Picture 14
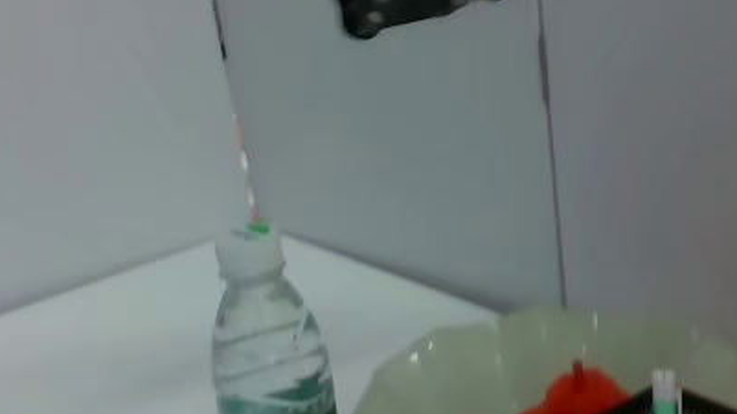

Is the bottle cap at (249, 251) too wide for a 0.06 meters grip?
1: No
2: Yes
1
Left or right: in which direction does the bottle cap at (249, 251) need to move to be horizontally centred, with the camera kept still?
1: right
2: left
1
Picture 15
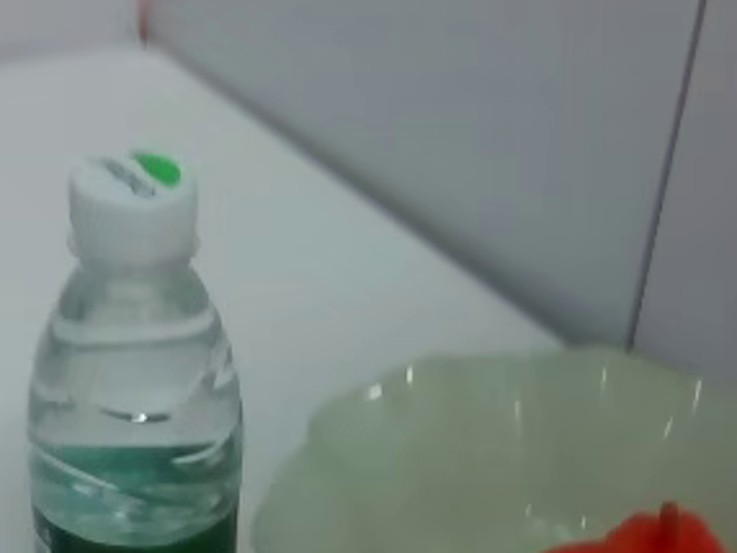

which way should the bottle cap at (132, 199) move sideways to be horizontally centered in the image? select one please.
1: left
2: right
2
